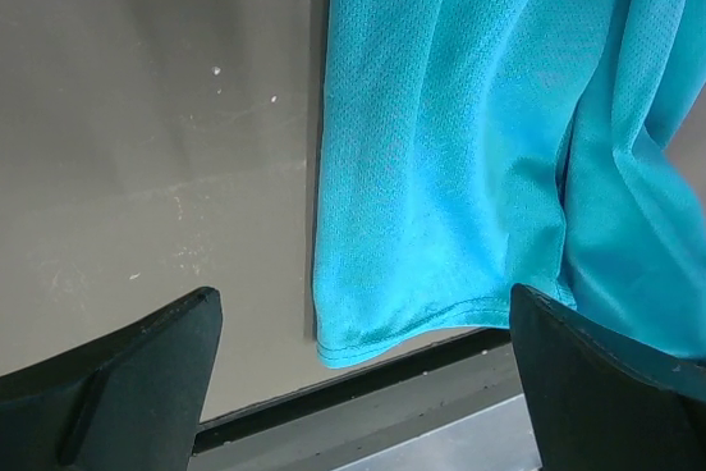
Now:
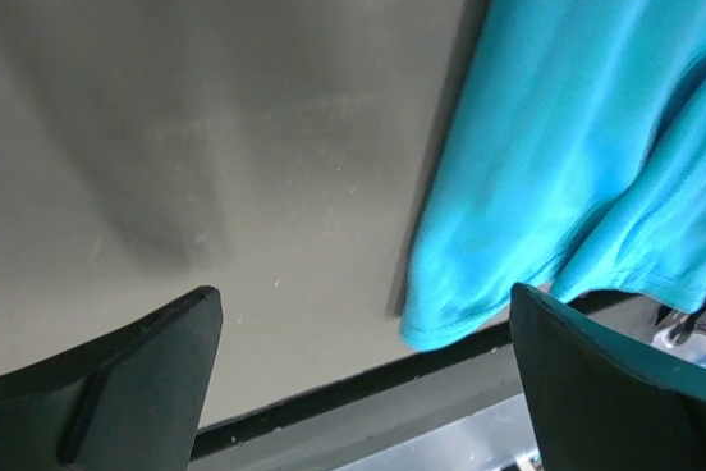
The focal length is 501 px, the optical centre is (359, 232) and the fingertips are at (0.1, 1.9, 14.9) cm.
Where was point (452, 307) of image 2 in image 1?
[354, 331]
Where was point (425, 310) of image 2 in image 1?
[331, 332]
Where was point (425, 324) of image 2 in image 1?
[332, 343]
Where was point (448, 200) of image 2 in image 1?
[327, 244]
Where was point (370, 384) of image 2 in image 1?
[309, 403]
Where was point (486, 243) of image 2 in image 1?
[369, 278]
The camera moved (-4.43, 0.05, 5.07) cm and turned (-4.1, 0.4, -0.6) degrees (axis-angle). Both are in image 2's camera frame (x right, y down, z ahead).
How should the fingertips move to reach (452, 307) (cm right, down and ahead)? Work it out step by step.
In image 1: (354, 331)
Lens distortion: small
Without the rotation = (354, 331) rotated by (4.1, -0.4, 0.6) degrees = (350, 294)
Shift in x = 350 - 452 = -102 px
Pixels from centre = 350 - 359 = -9 px
Depth = (focal length * move right - pixels from centre * move ahead) / shift = (501 * (-4.43) - (-9) * 5.07) / (-102) = (-2219.43 - (-45.63)) / (-102) = -2173.8 / (-102) = 21.3 cm
Right of the camera = (x - centre x) * depth / focal length = (452 - 359) * 21.3 / 501 = 4.0 cm
Down from the camera = (y - centre y) * depth / focal length = (307 - 232) * 21.3 / 501 = 3.2 cm
Offset = (right, down, depth) - fingertips = (4.0, 3.2, 21.3) - (0.1, 1.9, 14.9) = (3.9, 1.3, 6.4) cm
Between the fingers? no
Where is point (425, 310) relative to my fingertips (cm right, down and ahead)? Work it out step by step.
In image 1: (331, 332)
Lens distortion: small
Without the rotation = (331, 332) rotated by (4.1, -0.4, 0.6) degrees = (327, 295)
Shift in x = 327 - 425 = -98 px
Pixels from centre = 327 - 359 = -32 px
Depth = (focal length * move right - pixels from centre * move ahead) / shift = (501 * (-4.43) - (-32) * 5.07) / (-98) = (-2219.43 - (-162.24)) / (-98) = -2057.19 / (-98) = 21.0 cm
Right of the camera = (x - centre x) * depth / focal length = (425 - 359) * 21.0 / 501 = 2.8 cm
Down from the camera = (y - centre y) * depth / focal length = (310 - 232) * 21.0 / 501 = 3.3 cm
Offset = (right, down, depth) - fingertips = (2.8, 3.3, 21.0) - (0.1, 1.9, 14.9) = (2.7, 1.4, 6.1) cm
Between the fingers? no
